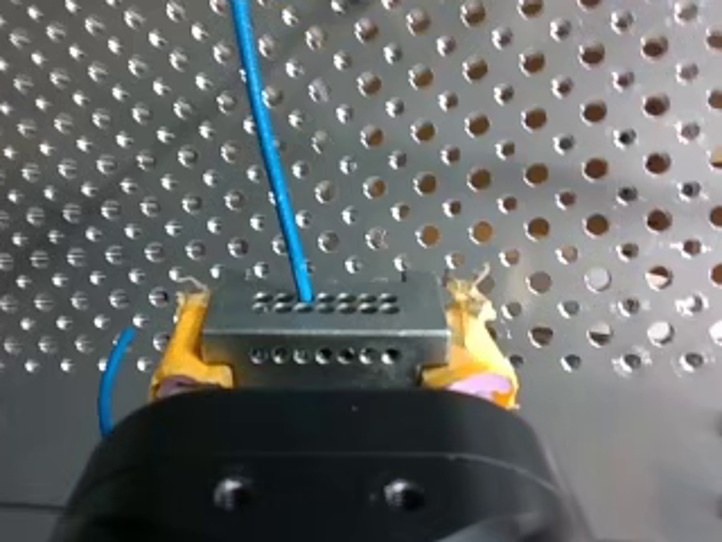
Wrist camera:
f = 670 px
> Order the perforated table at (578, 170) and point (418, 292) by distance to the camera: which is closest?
Point (418, 292), I think.
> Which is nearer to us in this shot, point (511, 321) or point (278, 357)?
Point (278, 357) is in front.
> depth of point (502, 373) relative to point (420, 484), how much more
The gap is 0.043 meters.
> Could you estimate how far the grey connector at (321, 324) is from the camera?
About 0.114 meters.
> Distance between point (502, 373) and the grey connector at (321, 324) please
0.032 meters
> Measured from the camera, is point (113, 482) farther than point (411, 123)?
no
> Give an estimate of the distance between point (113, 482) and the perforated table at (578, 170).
I get 0.213 meters.
